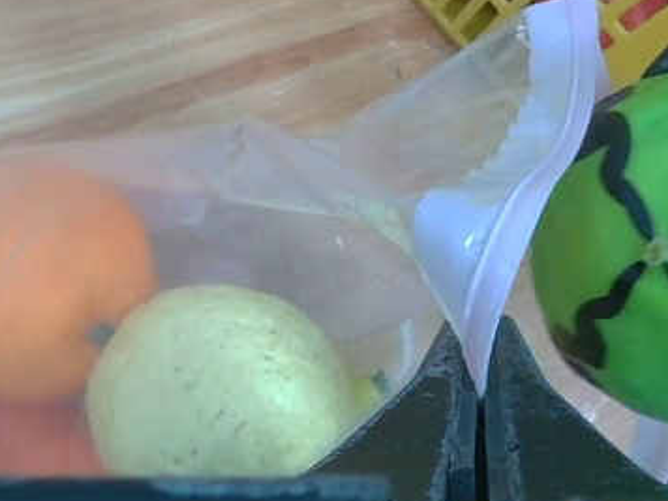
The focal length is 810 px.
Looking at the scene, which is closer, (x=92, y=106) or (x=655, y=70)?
(x=655, y=70)

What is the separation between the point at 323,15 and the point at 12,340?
241 millimetres

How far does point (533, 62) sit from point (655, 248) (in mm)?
58

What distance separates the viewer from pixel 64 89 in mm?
382

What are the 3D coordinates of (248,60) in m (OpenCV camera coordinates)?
(-0.039, -0.092, 0.405)

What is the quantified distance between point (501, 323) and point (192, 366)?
109mm

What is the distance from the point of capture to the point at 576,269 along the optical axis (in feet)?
0.497

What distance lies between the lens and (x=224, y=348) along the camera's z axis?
22.6 cm

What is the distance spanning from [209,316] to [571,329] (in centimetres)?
11.2

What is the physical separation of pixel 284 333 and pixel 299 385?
0.018 m

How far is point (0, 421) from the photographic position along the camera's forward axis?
0.260 meters

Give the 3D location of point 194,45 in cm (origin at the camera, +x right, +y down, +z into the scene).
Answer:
(-6.4, -9.7, 40.1)

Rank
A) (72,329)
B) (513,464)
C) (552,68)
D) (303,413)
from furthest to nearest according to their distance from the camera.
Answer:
(72,329) > (303,413) > (552,68) > (513,464)

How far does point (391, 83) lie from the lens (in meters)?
0.419

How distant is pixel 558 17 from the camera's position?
0.179 m

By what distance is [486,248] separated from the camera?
121 millimetres

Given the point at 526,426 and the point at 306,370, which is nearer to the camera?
the point at 526,426

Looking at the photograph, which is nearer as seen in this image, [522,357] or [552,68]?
[522,357]

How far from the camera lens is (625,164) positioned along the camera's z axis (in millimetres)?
145

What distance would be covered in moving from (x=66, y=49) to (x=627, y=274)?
0.313m

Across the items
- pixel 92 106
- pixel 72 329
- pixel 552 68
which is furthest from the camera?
pixel 92 106

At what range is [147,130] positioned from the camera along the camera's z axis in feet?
1.263

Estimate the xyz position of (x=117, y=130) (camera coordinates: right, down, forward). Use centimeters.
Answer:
(-9.3, -5.3, 38.2)
